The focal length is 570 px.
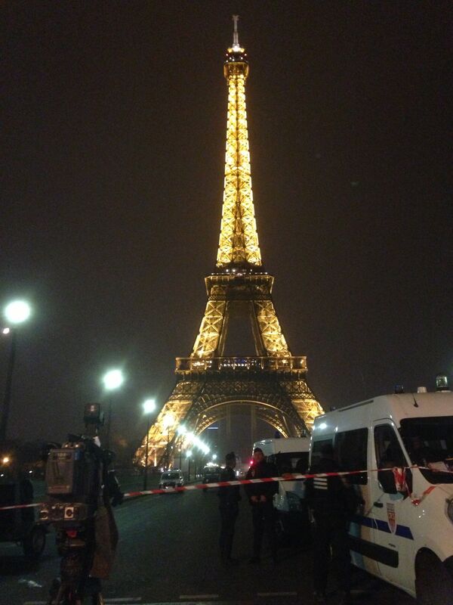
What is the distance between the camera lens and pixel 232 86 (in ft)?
207

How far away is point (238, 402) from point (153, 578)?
139 ft

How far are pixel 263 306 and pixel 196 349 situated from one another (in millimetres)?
7529

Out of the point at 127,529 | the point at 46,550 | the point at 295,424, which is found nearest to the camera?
the point at 46,550

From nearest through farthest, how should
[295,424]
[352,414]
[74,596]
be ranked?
[74,596] → [352,414] → [295,424]

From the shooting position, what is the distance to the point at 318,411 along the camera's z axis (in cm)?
4547

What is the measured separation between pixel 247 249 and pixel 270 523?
47.9m

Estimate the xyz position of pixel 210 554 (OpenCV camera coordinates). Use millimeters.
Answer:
(-292, 4529, 10195)

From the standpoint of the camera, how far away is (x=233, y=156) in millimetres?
60125

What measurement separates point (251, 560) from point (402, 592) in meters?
2.86

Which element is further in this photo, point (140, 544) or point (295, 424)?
point (295, 424)

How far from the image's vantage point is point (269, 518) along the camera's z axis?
30.5 feet

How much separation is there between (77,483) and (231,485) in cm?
477

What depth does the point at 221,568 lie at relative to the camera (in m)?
8.82

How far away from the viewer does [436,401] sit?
6.53 m

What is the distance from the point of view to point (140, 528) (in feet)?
47.3

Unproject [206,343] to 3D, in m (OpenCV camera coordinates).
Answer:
(-1.80, 3.71, 51.09)

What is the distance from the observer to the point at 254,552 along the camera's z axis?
9453mm

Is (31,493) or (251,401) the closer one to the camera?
(31,493)

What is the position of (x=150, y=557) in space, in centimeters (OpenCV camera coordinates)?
(-132, 442, 983)

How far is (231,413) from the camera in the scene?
77.9 metres

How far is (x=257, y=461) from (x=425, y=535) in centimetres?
466

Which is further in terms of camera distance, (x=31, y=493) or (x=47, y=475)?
(x=31, y=493)
